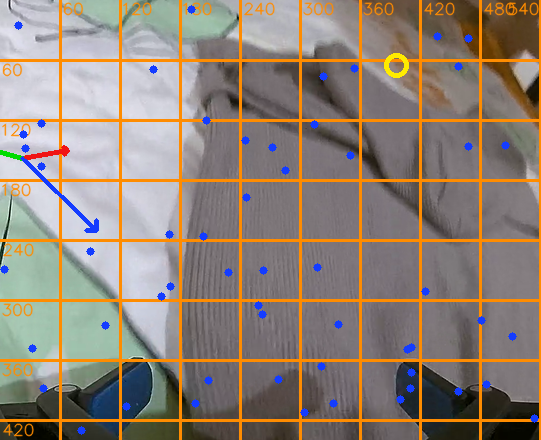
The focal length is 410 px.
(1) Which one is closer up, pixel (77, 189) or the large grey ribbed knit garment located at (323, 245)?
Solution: Pixel (77, 189)
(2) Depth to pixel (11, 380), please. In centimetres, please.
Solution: 12.3 cm
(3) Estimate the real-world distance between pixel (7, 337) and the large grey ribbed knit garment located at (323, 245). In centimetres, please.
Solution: 17.1 cm
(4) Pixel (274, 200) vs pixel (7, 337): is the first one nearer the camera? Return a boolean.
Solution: False
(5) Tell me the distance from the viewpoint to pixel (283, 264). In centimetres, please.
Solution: 20.9 cm
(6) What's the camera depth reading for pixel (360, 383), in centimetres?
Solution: 17.8 cm
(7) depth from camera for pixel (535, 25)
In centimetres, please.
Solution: 104.3 cm
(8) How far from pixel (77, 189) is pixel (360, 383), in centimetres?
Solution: 17.3 cm
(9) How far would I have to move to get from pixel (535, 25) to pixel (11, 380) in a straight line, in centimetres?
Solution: 152.2 cm
